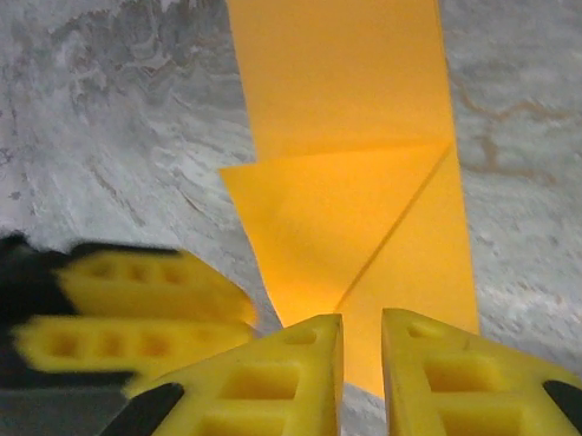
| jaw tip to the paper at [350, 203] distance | 7 cm |
